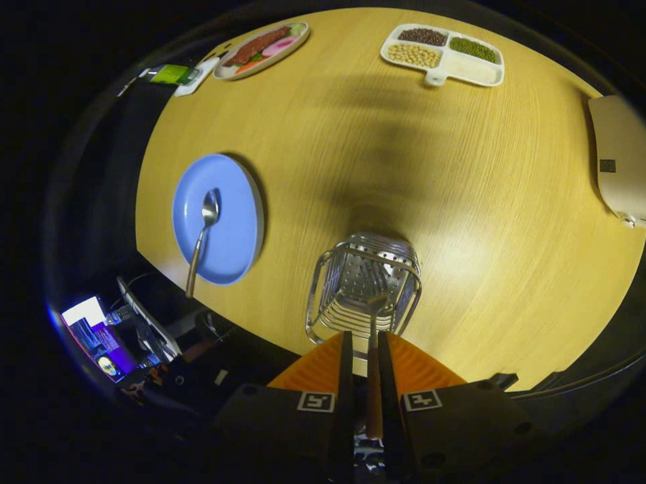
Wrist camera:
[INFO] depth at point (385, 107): 0.19 m
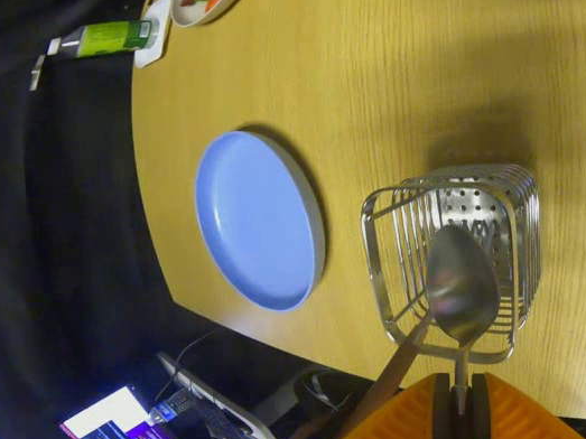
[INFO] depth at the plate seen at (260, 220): 0.41 m
